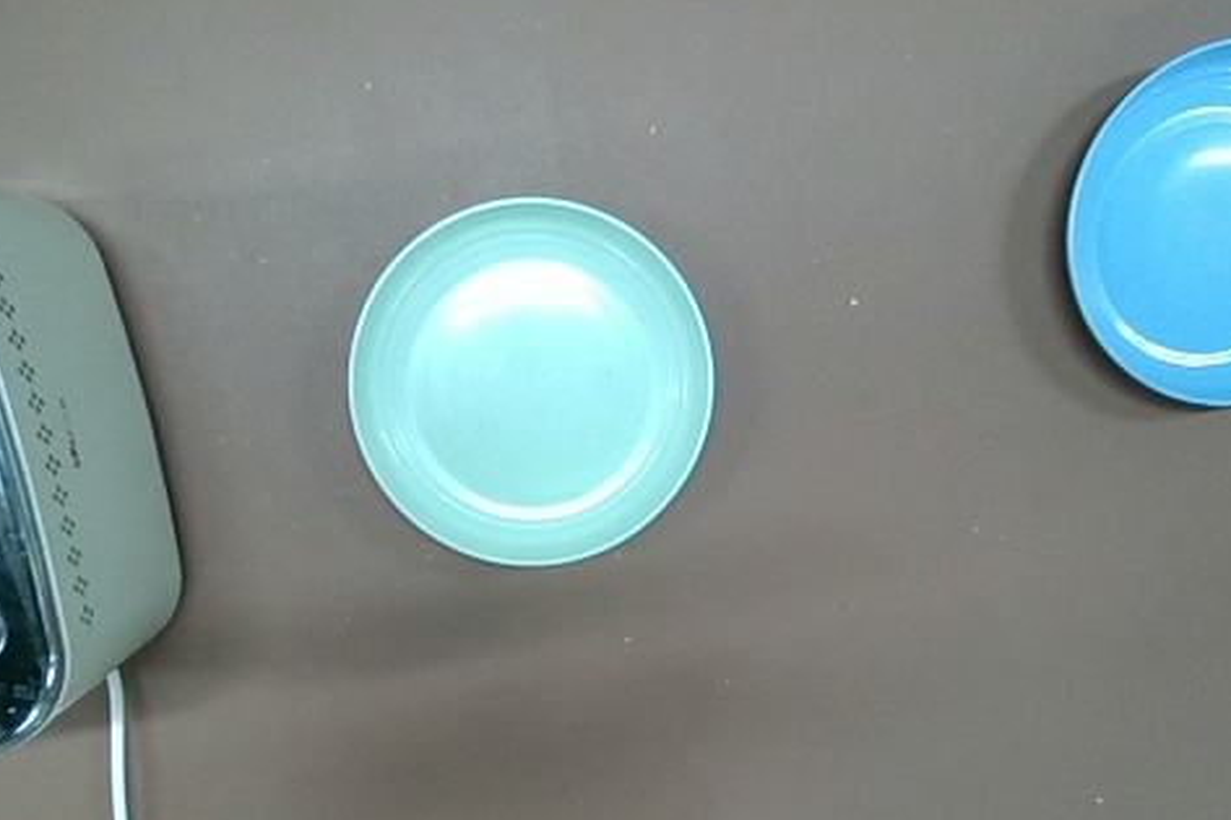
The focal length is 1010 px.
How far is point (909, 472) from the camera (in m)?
0.59
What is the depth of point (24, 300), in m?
0.43
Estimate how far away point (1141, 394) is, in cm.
58.7
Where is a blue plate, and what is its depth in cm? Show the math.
Pixel: (1221, 266)
Endpoints: (1220, 42), (1220, 404)
Size in the image = 404 - 42 = 362 px
Real size ≈ 19.5 cm
Depth = focal length × real size / size in the image = 1010 × 19.5 / 362 = 54.4 cm
